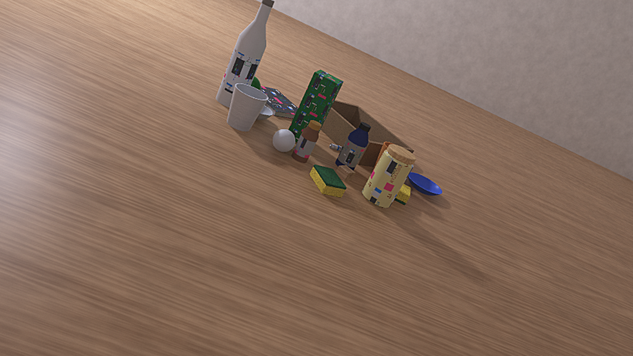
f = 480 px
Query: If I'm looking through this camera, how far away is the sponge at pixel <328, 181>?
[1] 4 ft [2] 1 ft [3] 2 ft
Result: 1
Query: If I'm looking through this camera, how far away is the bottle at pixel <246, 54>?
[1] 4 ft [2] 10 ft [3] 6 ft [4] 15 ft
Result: 1
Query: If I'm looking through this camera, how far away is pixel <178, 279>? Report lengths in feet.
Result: 2 ft.
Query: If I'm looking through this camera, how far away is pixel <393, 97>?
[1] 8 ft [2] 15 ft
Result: 1
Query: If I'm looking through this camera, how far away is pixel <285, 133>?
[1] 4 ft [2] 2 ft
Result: 1
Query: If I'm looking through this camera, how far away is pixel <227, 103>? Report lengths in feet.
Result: 4 ft.
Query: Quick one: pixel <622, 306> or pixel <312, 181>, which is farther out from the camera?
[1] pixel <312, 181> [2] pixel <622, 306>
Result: 2
